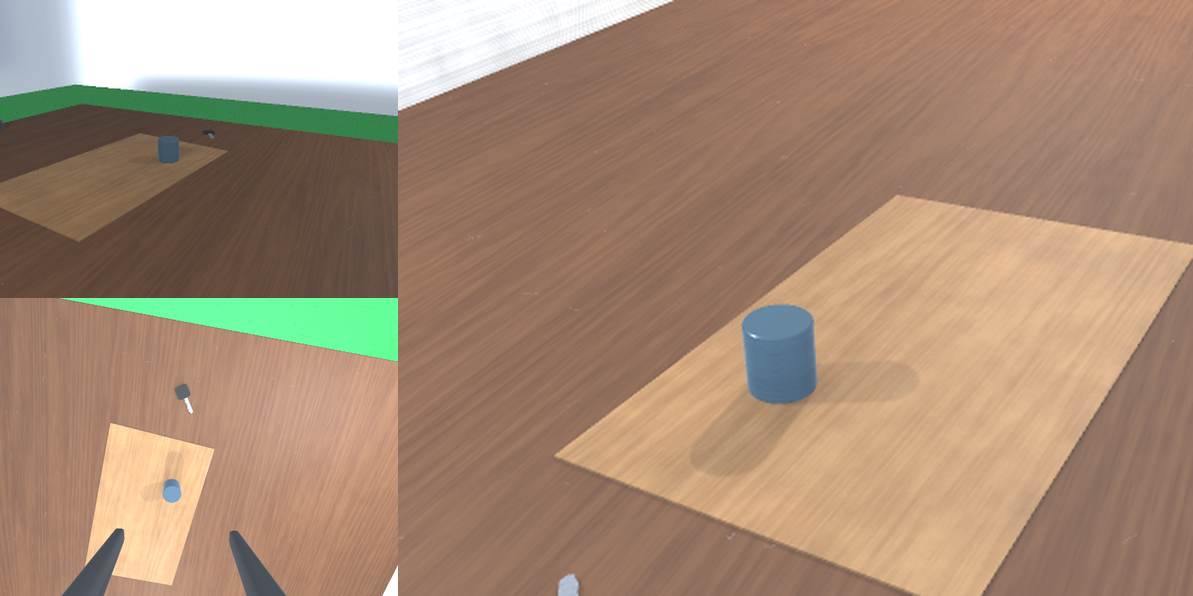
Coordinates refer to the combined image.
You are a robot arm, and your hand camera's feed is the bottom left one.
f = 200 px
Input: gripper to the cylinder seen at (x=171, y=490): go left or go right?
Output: left
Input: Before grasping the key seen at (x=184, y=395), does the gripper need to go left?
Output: no
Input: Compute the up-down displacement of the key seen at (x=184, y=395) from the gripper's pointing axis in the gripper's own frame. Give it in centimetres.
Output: up by 10cm
